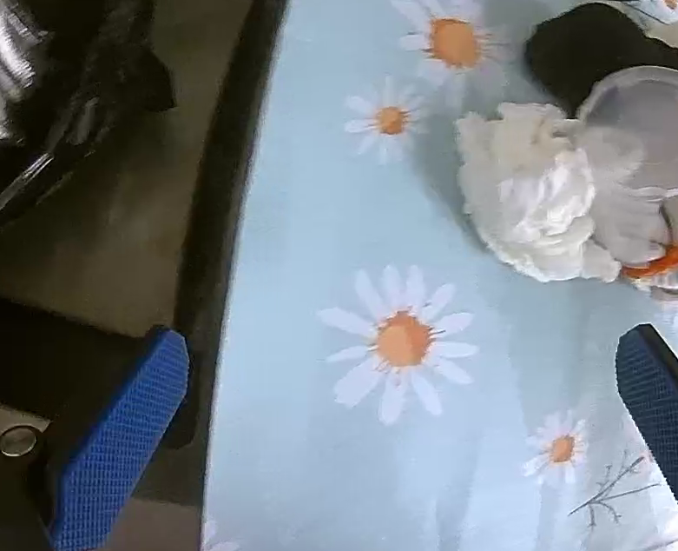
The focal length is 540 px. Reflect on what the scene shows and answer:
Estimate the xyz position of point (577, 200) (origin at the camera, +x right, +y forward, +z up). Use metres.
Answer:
(0.087, 0.181, 0.026)

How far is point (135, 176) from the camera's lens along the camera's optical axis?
356 millimetres

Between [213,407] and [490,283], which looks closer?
[213,407]

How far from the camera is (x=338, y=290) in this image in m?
0.209

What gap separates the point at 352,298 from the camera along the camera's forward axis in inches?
8.31

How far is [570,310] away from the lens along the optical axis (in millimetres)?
243

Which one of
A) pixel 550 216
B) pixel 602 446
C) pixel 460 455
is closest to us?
pixel 550 216

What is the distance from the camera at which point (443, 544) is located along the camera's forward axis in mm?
223

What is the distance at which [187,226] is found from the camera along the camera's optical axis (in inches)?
14.41

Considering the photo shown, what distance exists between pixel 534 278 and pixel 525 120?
0.241 feet

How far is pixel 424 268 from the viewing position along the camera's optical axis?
0.220 meters

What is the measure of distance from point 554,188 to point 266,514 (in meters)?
0.168

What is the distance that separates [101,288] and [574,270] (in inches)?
11.76

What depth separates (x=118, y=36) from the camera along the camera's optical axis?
0.232 m

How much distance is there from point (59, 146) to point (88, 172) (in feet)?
0.412

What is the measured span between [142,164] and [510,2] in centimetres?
26.4

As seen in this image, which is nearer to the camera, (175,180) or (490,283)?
(490,283)

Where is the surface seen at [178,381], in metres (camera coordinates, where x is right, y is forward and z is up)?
(-0.034, 0.109, -0.023)

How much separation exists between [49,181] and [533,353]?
9.73 inches

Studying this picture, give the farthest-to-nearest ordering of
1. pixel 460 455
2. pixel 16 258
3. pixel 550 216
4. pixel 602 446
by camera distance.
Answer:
pixel 16 258 → pixel 602 446 → pixel 460 455 → pixel 550 216

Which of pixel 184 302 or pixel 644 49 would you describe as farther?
pixel 184 302

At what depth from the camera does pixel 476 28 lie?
0.749ft

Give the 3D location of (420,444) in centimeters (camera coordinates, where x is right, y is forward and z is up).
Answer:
(3.3, 21.9, -7.3)
